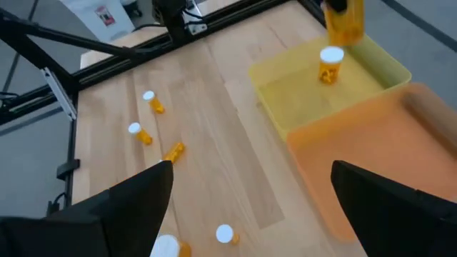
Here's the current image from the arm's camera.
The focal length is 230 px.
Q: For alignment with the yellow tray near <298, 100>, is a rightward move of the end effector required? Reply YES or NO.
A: YES
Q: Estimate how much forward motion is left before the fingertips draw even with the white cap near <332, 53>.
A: 39 cm
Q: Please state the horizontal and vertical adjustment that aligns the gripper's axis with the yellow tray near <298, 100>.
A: right 14 cm / down 6 cm
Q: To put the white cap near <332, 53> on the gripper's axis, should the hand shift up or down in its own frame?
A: up
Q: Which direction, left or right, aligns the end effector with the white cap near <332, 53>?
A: right
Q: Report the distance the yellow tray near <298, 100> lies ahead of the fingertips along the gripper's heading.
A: 40 cm
